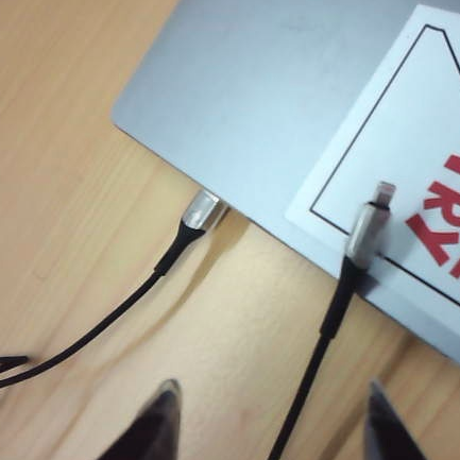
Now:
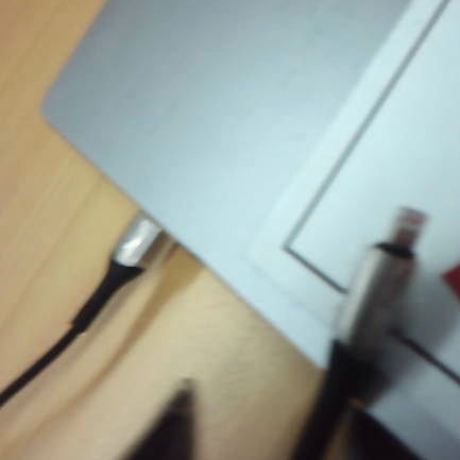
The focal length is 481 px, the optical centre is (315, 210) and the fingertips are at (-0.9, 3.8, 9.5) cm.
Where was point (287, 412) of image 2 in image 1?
[311, 316]
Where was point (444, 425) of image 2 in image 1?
[407, 299]
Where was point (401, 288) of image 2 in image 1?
[382, 226]
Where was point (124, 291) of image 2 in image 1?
[190, 247]
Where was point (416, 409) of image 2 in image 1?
[392, 293]
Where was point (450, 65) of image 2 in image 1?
[409, 97]
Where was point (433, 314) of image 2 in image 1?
[400, 243]
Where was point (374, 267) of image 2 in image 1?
[366, 214]
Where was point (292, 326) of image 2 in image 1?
[316, 256]
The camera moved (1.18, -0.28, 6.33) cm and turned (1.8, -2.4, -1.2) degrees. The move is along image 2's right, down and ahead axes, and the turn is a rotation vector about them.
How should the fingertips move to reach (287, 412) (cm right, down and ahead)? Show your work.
Same point in image 1: (311, 316)
Lens distortion: small
Corrected for the turn = (311, 316) rotated by (-1.8, 2.4, 1.2) degrees = (329, 332)
Parallax in y = 332 - 412 = -80 px
Pixels from centre = 332 - 210 = 122 px
Depth = (focal length × move down - pixels from centre × move ahead) / parallax = (481 × (-0.28) - 122 × 6.33) / (-80) = (-134.68 - 772.26) / (-80) = -906.94 / (-80) = 11.3 cm
Right of the camera = (x - centre x) × depth / focal length = (287 - 315) × 11.3 / 481 = -0.7 cm
Down from the camera = (y - centre y) × depth / focal length = (412 - 210) × 11.3 / 481 = 4.7 cm
From the fingertips = (right, down, depth) - fingertips = (-0.7, 4.7, 11.3) - (-0.9, 3.8, 9.5) = (0.2, 0.9, 1.8) cm
Would the fingertips close on that exact spot? maybe
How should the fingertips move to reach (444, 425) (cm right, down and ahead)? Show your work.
Same point in image 1: (407, 299)
Lens distortion: small
Corrected for the turn = (407, 299) rotated by (-1.8, 2.4, 1.2) degrees = (427, 318)
Parallax in y = 318 - 425 = -107 px
Pixels from centre = 318 - 210 = 108 px
Depth = (focal length × move down - pixels from centre × move ahead) / parallax = (481 × (-0.28) - 108 × 6.33) / (-107) = (-134.68 - 683.64) / (-107) = -818.32 / (-107) = 7.6 cm
Right of the camera = (x - centre x) × depth / focal length = (444 - 315) × 7.6 / 481 = 2.0 cm
Down from the camera = (y - centre y) × depth / focal length = (425 - 210) × 7.6 / 481 = 3.4 cm
From the fingertips = (right, down, depth) - fingertips = (2.0, 3.4, 7.6) - (-0.9, 3.8, 9.5) = (2.9, -0.4, -1.9) cm
Would the fingertips close on that exact spot? maybe
